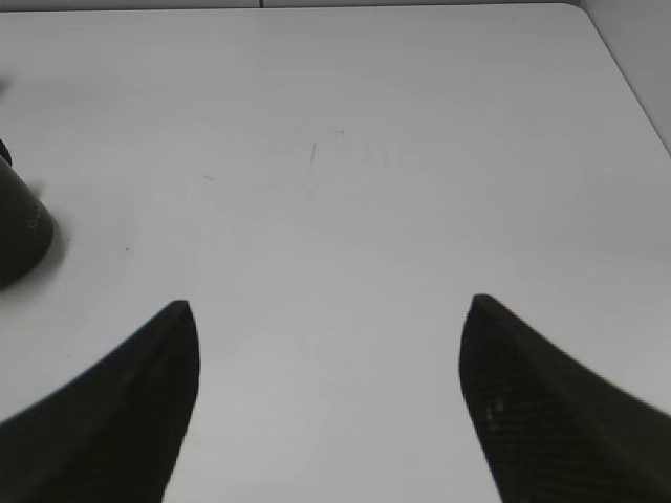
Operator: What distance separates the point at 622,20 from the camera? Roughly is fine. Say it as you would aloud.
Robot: Fifty-four centimetres.
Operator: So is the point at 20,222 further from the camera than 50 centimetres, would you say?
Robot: No.
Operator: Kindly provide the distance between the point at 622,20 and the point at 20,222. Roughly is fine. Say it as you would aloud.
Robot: Fifty-nine centimetres.
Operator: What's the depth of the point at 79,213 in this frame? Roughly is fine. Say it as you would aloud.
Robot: Forty-three centimetres.
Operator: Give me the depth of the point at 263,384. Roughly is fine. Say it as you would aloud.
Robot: Thirty-four centimetres.
